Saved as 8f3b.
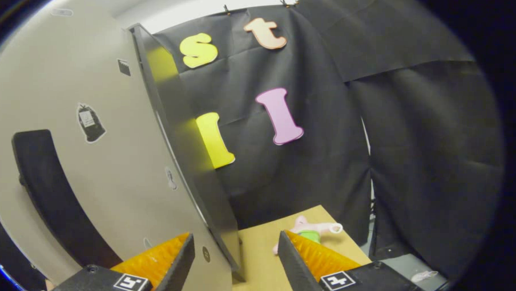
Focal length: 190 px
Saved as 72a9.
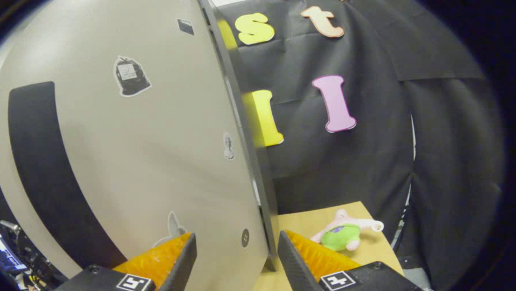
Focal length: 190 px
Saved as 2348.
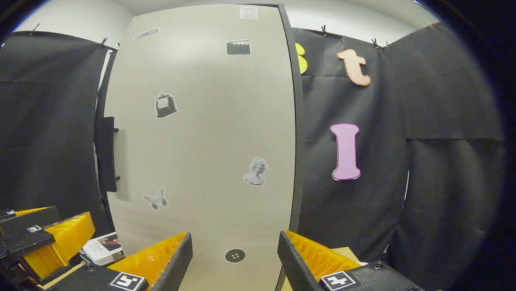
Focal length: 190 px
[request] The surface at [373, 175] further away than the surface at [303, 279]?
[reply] yes
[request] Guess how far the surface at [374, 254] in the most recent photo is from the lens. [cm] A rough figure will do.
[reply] 71
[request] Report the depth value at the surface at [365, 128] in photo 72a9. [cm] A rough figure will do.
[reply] 79
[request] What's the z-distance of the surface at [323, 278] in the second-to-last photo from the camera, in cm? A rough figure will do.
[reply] 7
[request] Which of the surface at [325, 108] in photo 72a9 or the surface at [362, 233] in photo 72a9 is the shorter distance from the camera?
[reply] surface at [362, 233] in photo 72a9
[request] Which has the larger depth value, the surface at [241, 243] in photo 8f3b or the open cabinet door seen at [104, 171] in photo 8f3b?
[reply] surface at [241, 243] in photo 8f3b
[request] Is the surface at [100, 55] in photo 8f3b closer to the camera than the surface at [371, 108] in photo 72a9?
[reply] yes
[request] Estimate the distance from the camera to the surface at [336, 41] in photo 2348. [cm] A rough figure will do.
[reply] 100
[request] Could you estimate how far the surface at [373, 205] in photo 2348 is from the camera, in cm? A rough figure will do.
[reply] 77
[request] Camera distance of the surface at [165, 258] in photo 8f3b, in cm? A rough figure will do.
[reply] 8
